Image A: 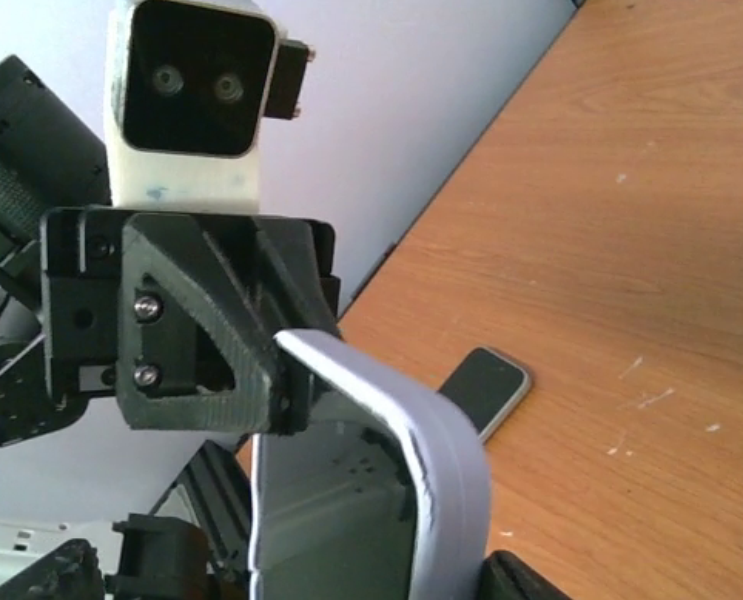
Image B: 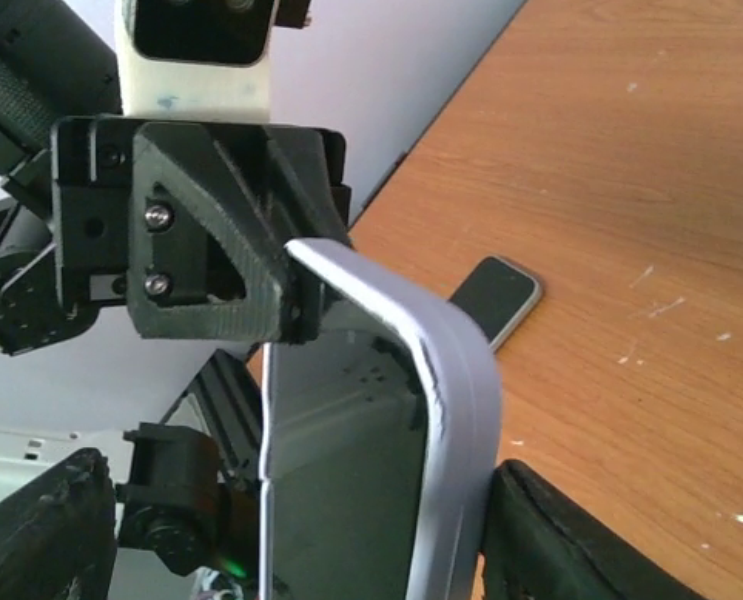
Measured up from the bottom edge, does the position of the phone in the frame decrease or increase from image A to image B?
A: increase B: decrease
A
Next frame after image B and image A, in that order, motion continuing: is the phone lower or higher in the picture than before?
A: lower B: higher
A
